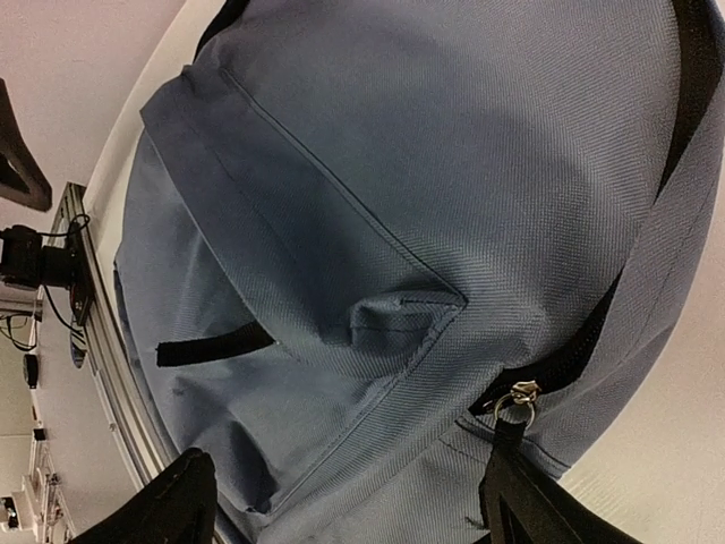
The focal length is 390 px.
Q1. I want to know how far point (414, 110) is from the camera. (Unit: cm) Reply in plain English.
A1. From the lens, point (414, 110) is about 15.8 cm away.

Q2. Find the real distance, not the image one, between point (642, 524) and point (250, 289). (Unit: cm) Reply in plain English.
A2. The Euclidean distance from point (642, 524) to point (250, 289) measures 22.2 cm.

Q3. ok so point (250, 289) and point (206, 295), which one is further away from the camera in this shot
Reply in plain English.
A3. In this photo, of point (250, 289) and point (206, 295), the more distant one is point (206, 295).

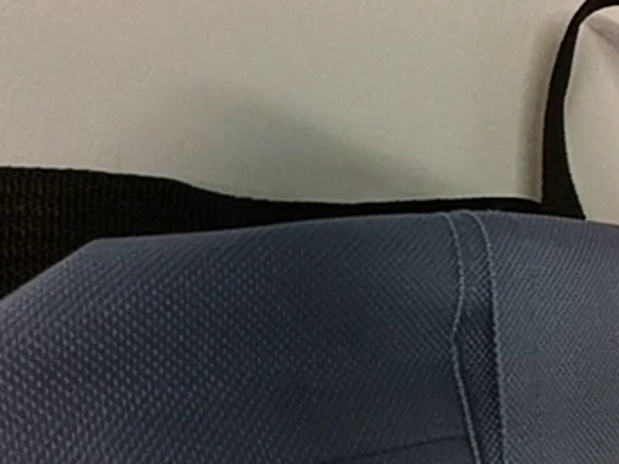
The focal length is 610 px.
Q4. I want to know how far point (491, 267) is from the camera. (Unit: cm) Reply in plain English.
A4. From the lens, point (491, 267) is about 10.5 cm away.

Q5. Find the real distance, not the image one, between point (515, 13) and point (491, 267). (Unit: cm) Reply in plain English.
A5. The Euclidean distance from point (515, 13) to point (491, 267) measures 8.3 cm.

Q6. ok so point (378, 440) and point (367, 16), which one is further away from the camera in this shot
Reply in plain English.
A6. In this photo, of point (378, 440) and point (367, 16), the more distant one is point (367, 16).

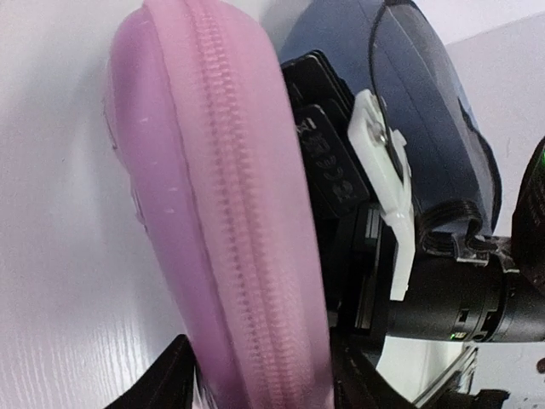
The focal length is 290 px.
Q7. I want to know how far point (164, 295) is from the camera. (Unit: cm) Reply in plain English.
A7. From the lens, point (164, 295) is about 16.0 cm away.

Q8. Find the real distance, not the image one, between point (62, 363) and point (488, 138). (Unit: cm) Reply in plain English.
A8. The Euclidean distance from point (62, 363) to point (488, 138) measures 76.3 cm.

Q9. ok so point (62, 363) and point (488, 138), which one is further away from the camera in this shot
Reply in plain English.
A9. In this photo, of point (62, 363) and point (488, 138), the more distant one is point (488, 138).

